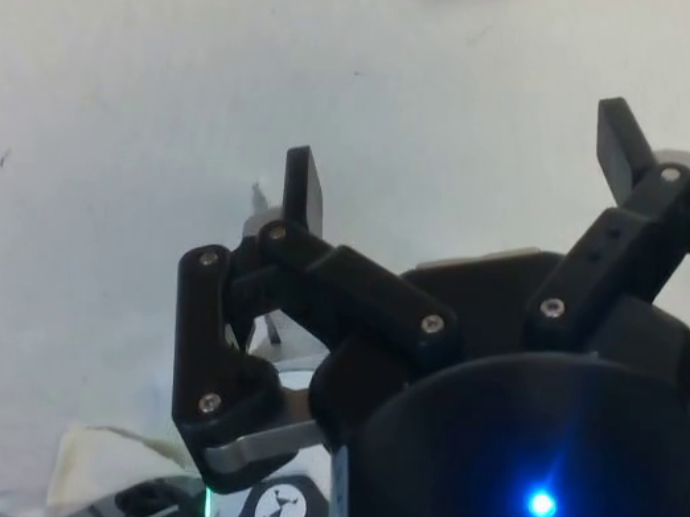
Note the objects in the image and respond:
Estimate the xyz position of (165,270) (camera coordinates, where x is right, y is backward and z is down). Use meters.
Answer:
(-0.127, -0.573, 0.008)

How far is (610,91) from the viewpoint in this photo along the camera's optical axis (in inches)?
18.90

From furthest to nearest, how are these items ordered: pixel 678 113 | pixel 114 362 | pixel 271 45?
pixel 114 362 → pixel 678 113 → pixel 271 45

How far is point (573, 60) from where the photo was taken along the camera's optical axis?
1.525 ft

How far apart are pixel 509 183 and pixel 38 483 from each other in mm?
522

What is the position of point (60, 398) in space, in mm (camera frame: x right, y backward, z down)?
(-234, -669, 115)

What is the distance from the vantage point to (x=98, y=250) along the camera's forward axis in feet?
1.828

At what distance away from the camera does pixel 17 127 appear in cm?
48.6

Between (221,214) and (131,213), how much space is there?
59 mm

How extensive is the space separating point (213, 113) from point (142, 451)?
35.6 cm

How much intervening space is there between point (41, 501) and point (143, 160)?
17.01 inches

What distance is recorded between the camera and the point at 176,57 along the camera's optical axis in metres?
0.457

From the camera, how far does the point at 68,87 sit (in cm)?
46.9

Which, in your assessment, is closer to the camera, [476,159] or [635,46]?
[635,46]

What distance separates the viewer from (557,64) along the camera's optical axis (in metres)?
0.466

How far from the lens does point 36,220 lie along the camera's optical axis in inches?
21.11

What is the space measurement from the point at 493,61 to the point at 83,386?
41.8 cm

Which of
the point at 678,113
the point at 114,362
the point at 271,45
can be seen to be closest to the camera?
the point at 271,45

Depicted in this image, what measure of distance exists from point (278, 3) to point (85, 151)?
0.157 meters

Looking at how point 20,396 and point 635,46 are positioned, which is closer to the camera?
point 635,46

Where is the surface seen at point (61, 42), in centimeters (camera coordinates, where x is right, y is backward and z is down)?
(-15.7, -45.0, -11.9)

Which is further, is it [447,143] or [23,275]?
[23,275]

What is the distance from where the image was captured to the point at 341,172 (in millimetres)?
515
